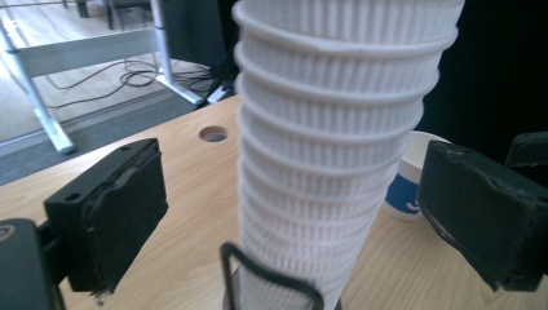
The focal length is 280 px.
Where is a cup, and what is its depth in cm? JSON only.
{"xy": [400, 206], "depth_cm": 33.8}
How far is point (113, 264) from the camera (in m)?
0.07
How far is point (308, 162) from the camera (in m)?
0.10
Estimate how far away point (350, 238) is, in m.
0.14
